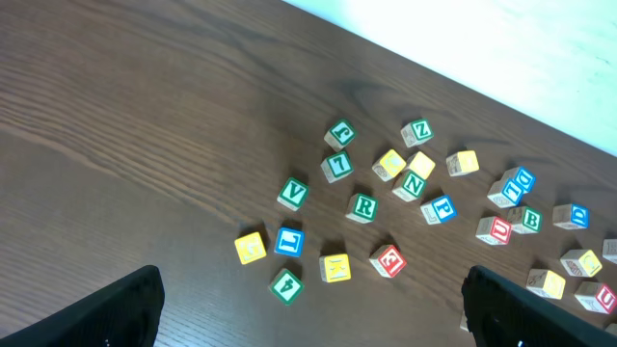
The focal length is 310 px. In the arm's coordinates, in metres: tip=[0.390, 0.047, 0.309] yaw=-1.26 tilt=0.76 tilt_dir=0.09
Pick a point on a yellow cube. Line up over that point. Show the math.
Yellow cube: pixel (249, 244)
Where the gripper would land: (257, 267)
Gap right in the image ≈ -0.012 m
Gap up in the image ≈ 0.027 m
Image right, in the arm's axes = (cos(yaw), sin(yaw)) = (cos(-1.26), sin(-1.26)) = (0.306, -0.952)
Image up, in the arm's axes = (-sin(yaw), cos(yaw)) = (0.952, 0.306)
Move = gap right × image right + gap up × image up = -0.012 × (0.306, -0.952) + 0.027 × (0.952, 0.306) = (0.022, 0.020) m
Goal = tip + move = (0.390, 0.047) + (0.022, 0.020) = (0.412, 0.067) m
Length of the move = √(0.022² + 0.020²) = 0.030 m
Already lined up (within 0.02 m)? 0.030 ≥ 0.02, so no
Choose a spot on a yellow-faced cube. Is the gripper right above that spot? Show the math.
Yellow-faced cube: pixel (388, 165)
Where the gripper would land: (257, 267)
Gap right in the image ≈ 0.168 m
Gap up in the image ≈ 0.136 m
Image right, in the arm's axes = (cos(yaw), sin(yaw)) = (cos(-1.26), sin(-1.26)) = (0.306, -0.952)
Image up, in the arm's axes = (-sin(yaw), cos(yaw)) = (0.952, 0.306)
Move = gap right × image right + gap up × image up = 0.168 × (0.306, -0.952) + 0.136 × (0.952, 0.306) = (0.181, -0.118) m
Goal = tip + move = (0.390, 0.047) + (0.181, -0.118) = (0.571, -0.071) m
Length of the move = √(0.181² + (-0.118)²) = 0.216 m
Lined up (within 0.02 m)? 0.216 ≥ 0.02, so no
